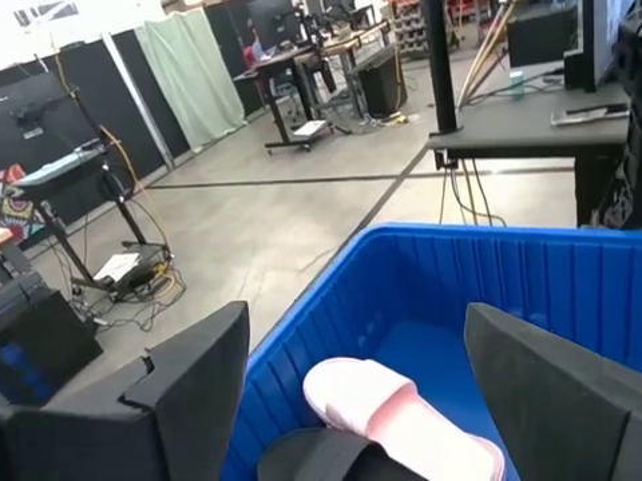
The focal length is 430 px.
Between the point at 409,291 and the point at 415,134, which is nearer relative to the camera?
the point at 409,291

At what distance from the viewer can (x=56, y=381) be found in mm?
2321

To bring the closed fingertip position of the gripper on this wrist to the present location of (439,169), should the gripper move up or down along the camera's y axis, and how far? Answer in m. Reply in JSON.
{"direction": "up", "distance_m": 0.219}

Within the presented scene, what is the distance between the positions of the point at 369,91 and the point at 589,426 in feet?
14.726

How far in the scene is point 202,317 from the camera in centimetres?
252.8

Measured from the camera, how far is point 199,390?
0.072 m

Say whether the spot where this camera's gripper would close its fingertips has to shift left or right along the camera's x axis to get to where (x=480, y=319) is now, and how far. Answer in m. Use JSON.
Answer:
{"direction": "right", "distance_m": 0.026}

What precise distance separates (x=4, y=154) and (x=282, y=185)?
202.2 cm

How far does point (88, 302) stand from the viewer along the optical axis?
3093 mm

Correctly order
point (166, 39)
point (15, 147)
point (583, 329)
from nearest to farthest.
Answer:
point (583, 329) → point (15, 147) → point (166, 39)

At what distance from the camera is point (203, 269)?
3.021m

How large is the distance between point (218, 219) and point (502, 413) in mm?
3674

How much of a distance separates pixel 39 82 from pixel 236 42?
11.268ft

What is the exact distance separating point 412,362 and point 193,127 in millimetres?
5365

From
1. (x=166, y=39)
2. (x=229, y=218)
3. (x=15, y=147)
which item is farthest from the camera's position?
(x=166, y=39)

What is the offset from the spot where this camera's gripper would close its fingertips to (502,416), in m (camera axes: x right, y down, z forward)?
(0.028, 0.016, -0.021)

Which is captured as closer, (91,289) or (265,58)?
(91,289)

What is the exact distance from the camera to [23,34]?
13.815ft

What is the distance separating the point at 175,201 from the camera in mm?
4390

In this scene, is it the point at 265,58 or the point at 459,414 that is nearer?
the point at 459,414

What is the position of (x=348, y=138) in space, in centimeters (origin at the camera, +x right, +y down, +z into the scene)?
(27.3, -102.0, 433.8)

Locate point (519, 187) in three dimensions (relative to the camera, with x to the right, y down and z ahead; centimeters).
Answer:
(119.4, -31.7, 260.2)

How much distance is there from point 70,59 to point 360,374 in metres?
5.143

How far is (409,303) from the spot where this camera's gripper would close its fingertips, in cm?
67.3

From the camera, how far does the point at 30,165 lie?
268.2 centimetres

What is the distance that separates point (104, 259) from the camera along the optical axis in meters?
3.478

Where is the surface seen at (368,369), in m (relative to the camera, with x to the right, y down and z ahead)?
(0.063, 0.170, 0.570)
